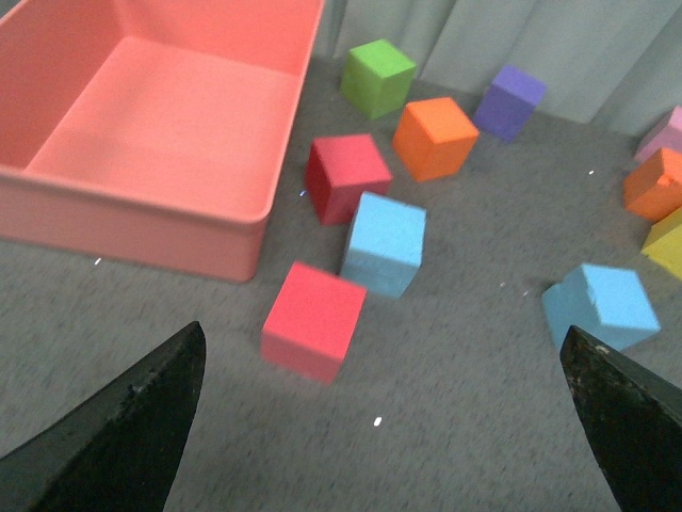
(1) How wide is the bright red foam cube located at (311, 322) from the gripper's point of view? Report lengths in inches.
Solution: Looks like 2.3 inches.
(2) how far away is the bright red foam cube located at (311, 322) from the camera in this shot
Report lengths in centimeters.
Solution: It's roughly 29.6 centimeters from the lens.
